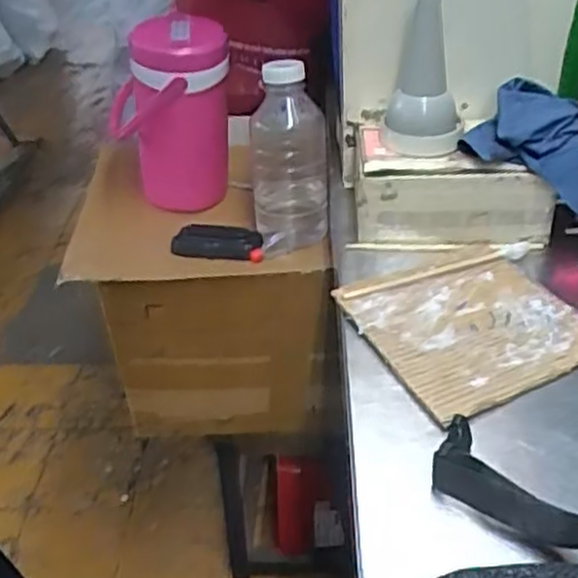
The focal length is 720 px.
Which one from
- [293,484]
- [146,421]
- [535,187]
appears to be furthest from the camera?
[293,484]

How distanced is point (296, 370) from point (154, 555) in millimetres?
638

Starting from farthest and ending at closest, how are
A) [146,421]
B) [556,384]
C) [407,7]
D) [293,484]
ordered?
1. [293,484]
2. [146,421]
3. [407,7]
4. [556,384]

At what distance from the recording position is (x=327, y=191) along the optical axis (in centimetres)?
88.8

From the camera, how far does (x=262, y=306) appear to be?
0.89 meters

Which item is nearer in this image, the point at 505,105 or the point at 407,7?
the point at 505,105

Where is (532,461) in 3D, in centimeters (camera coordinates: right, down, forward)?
(17.2, 12.2, 51.2)

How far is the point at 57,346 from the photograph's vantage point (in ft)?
6.10

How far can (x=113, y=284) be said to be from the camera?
86.3 centimetres

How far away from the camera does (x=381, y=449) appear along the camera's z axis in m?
0.54

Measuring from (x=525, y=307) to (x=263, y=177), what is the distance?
364 millimetres

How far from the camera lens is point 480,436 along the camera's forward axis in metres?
0.53

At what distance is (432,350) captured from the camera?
599mm

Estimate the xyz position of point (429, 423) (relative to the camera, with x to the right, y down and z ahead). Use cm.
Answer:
(10.6, 10.1, 54.5)

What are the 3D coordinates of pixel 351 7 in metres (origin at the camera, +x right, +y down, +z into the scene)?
(0.066, -0.300, 0.755)

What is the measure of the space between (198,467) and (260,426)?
56.2 cm

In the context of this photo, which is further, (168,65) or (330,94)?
(330,94)

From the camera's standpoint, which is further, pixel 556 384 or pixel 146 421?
pixel 146 421

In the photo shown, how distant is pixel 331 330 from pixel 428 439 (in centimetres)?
38.8

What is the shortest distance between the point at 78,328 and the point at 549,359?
151.3cm

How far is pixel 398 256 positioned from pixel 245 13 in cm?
46.5

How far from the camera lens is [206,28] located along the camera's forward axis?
2.845 feet

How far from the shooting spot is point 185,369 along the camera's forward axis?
3.115 feet
